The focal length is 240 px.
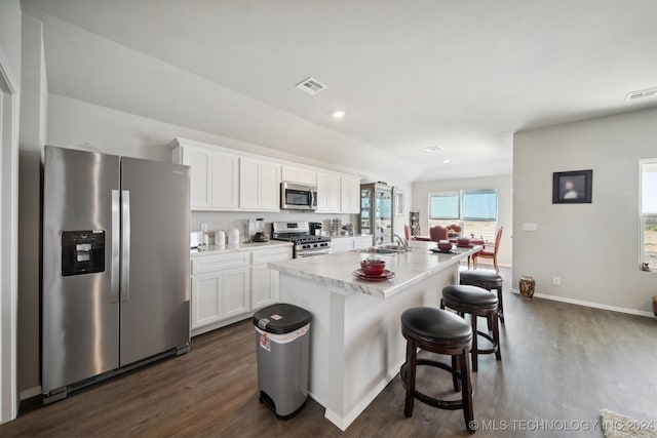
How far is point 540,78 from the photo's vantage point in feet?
8.38

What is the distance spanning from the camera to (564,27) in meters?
1.87

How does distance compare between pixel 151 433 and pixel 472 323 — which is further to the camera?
pixel 472 323

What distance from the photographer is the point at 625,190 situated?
340cm

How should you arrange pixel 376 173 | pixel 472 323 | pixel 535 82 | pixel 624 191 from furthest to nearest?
1. pixel 376 173
2. pixel 624 191
3. pixel 535 82
4. pixel 472 323

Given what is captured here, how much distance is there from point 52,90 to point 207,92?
1393mm

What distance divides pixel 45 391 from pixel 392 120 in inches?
181

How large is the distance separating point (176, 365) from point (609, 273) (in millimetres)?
5695

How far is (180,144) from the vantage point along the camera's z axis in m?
2.86

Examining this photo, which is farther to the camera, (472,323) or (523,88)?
(523,88)

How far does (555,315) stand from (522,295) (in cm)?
68

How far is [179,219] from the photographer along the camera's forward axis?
2.37 meters

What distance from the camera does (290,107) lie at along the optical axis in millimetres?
3270

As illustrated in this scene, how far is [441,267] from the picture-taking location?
1.92 meters

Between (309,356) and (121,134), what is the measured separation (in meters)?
3.18

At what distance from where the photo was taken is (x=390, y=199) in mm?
6672

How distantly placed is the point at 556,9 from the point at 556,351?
2991mm

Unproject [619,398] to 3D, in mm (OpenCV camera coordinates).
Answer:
(2165, 1336, 1782)

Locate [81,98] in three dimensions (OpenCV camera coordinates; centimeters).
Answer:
(-259, -126, 251)

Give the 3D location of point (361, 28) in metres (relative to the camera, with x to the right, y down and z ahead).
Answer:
(0.26, -1.49, 1.87)

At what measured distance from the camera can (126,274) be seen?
6.68ft

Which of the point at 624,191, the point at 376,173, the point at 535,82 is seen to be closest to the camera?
the point at 535,82

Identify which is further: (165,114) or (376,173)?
(376,173)
